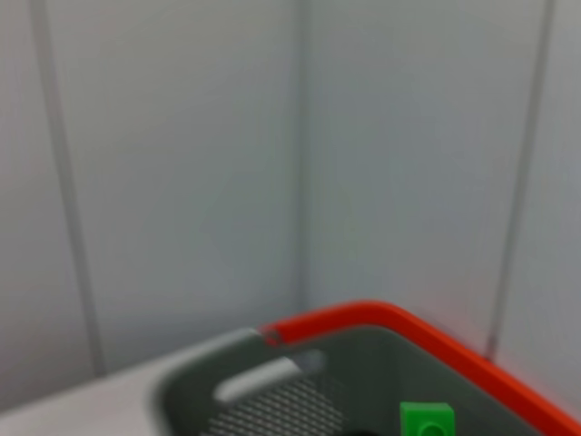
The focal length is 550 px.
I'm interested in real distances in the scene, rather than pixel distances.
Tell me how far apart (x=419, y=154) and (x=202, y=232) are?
0.369m

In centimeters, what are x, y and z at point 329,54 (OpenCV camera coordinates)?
(4.2, -20.5, 69.0)

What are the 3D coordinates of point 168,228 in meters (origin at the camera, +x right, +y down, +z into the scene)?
(-0.182, 0.013, 0.784)

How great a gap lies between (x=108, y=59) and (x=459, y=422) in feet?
1.816

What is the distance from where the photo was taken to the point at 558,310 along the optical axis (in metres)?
0.422

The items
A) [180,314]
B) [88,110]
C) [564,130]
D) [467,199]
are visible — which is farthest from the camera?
[180,314]

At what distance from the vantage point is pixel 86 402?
695 millimetres

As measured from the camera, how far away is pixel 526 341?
0.452m

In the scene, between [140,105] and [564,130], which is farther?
[140,105]

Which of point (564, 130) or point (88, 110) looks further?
point (88, 110)

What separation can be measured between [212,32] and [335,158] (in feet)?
0.729

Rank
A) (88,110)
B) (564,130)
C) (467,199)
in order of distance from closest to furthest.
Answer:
(564,130), (467,199), (88,110)

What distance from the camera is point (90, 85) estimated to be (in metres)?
0.673

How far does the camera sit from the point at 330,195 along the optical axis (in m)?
0.746

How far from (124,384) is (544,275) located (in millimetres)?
538

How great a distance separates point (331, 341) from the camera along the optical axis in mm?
544

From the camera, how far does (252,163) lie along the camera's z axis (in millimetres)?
789

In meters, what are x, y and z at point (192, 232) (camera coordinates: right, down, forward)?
(-0.152, 0.019, 0.799)

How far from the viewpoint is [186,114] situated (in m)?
0.727

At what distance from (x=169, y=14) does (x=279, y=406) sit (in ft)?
1.550

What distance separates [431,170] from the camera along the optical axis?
0.547 m

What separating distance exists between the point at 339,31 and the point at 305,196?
0.256m

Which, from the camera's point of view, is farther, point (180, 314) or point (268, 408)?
point (180, 314)
